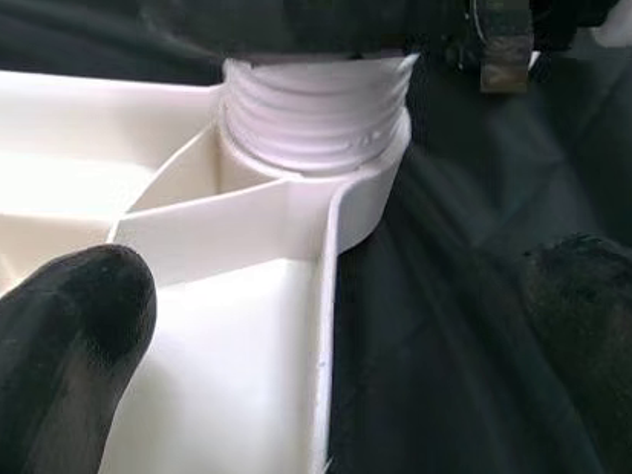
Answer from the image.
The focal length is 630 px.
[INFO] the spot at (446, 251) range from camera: 0.24 m.
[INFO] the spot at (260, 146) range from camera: 0.17 m.
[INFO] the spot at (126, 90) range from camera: 0.20 m.
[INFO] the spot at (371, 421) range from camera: 0.19 m.
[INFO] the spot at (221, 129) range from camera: 0.18 m.
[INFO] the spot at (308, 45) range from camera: 0.12 m.
